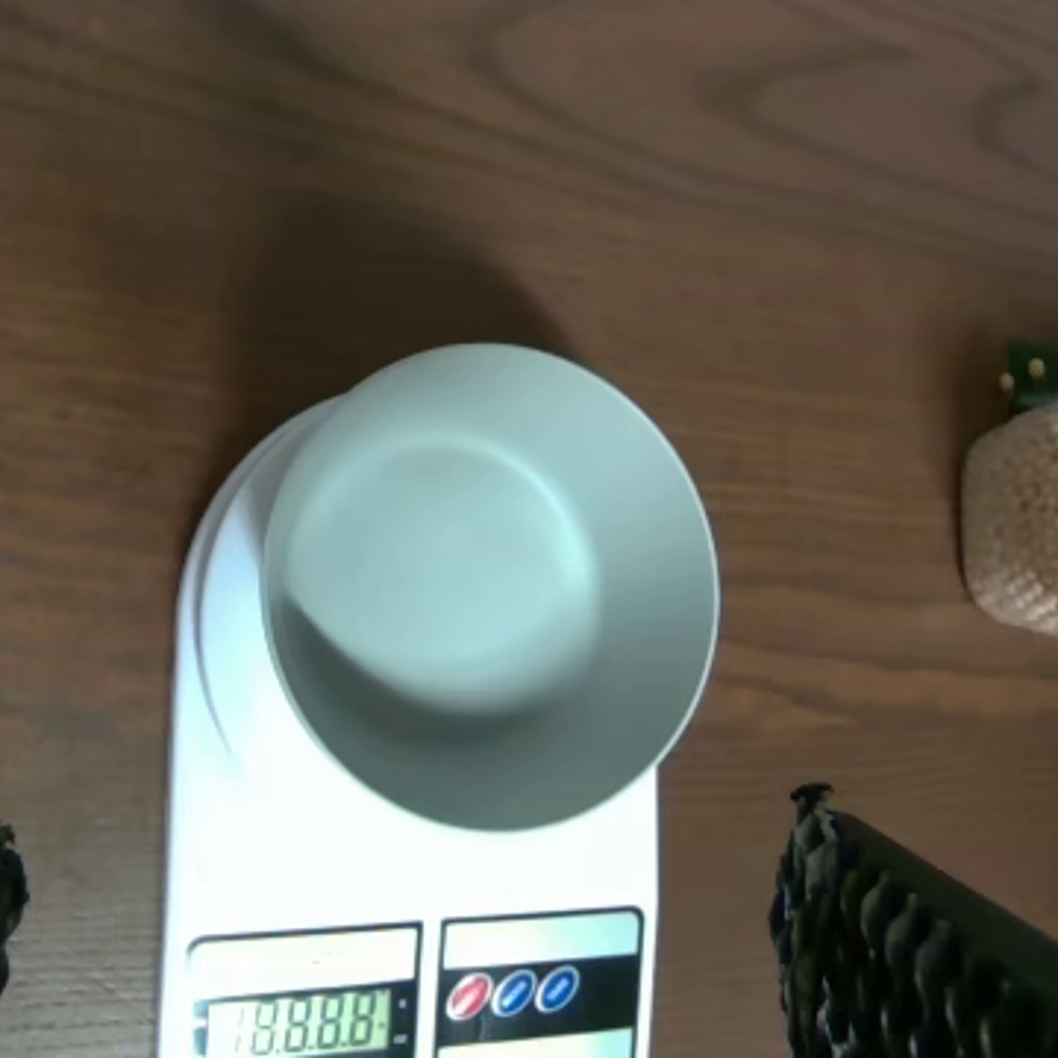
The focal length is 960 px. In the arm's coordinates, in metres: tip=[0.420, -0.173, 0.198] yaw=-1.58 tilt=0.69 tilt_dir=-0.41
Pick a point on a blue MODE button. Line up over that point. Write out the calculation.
Blue MODE button: at (562, 983)
Going straight down, the gripper lands at: (194, 755)
Gap right in the picture ~ 0.115 m
Gap up in the picture ~ -0.069 m
Picture right, in the arm's axes = (cos(yaw), sin(yaw)) = (cos(-1.58), sin(-1.58)) = (-0.009, -1.000)
Picture up, in the arm's axes = (-sin(yaw), cos(yaw)) = (1.000, -0.009)
Move = gap right * picture right + gap up * picture up = 0.115 * (-0.009, -1.000) + (-0.069) * (1.000, -0.009) = (-0.070, -0.114) m
Goal = tip + move = (0.420, -0.173) + (-0.070, -0.114) = (0.350, -0.287) m
Distance to move = sqrt((-0.070)**2 + (-0.114)**2) = 0.134 m
Lined up already (within 0.02 m)? 0.134 >= 0.02, so no
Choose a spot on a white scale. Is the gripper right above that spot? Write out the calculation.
White scale: at (386, 936)
Going straight down, the gripper lands at: (194, 755)
Gap right in the picture ~ 0.057 m
Gap up in the picture ~ -0.051 m
Picture right, in the arm's axes = (cos(yaw), sin(yaw)) = (cos(-1.58), sin(-1.58)) = (-0.009, -1.000)
Picture up, in the arm's axes = (-sin(yaw), cos(yaw)) = (1.000, -0.009)
Move = gap right * picture right + gap up * picture up = 0.057 * (-0.009, -1.000) + (-0.051) * (1.000, -0.009) = (-0.052, -0.057) m
Goal = tip + move = (0.420, -0.173) + (-0.052, -0.057) = (0.368, -0.230) m
Distance to move = sqrt((-0.052)**2 + (-0.057)**2) = 0.077 m
Lined up (within 0.02 m)? 0.077 >= 0.02, so no
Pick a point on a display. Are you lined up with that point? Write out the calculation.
Display: at (354, 1015)
Going straight down, the gripper lands at: (194, 755)
Gap right in the picture ~ 0.049 m
Gap up in the picture ~ -0.074 m
Picture right, in the arm's axes = (cos(yaw), sin(yaw)) = (cos(-1.58), sin(-1.58)) = (-0.009, -1.000)
Picture up, in the arm's axes = (-sin(yaw), cos(yaw)) = (1.000, -0.009)
Move = gap right * picture right + gap up * picture up = 0.049 * (-0.009, -1.000) + (-0.074) * (1.000, -0.009) = (-0.074, -0.048) m
Goal = tip + move = (0.420, -0.173) + (-0.074, -0.048) = (0.346, -0.221) m
Distance to move = sqrt((-0.074)**2 + (-0.048)**2) = 0.088 m
Lined up (within 0.02 m)? 0.088 >= 0.02, so no
